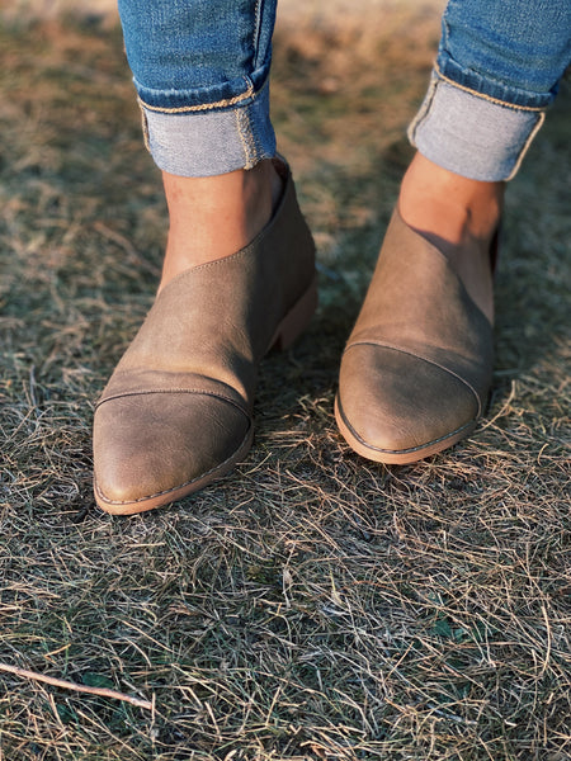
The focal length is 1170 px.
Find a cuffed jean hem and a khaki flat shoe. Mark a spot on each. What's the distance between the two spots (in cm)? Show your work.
Cuffed jean hem: pixel (473, 131), depth ≈ 78.3 cm
Khaki flat shoe: pixel (201, 368), depth ≈ 77.0 cm
Offset in the image plane ≈ 24.2 cm
Depth offset = 78.3 - 77.0 = 1.3 cm
Straight-line distance = √(offset in the image plane² + depth offset²) = √(24.2² + 1.3²) = 24.2 cm
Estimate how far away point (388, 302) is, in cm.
82.8
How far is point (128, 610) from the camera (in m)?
0.70
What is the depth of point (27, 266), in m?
1.00
